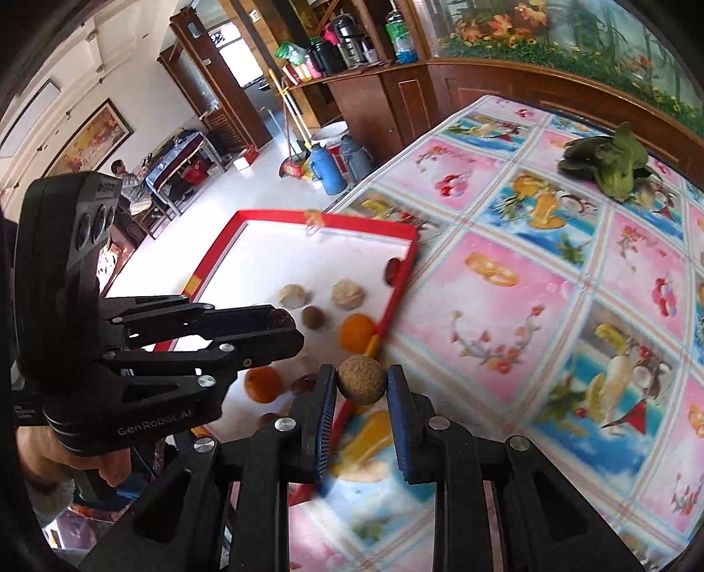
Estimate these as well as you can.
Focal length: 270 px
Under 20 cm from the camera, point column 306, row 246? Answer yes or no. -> no
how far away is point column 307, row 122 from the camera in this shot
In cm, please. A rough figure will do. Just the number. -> 175
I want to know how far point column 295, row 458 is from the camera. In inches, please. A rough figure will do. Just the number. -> 3
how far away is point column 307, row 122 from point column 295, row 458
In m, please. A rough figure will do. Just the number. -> 2.26
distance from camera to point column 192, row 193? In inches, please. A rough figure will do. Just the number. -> 122
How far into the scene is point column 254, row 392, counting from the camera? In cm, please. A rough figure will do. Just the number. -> 20
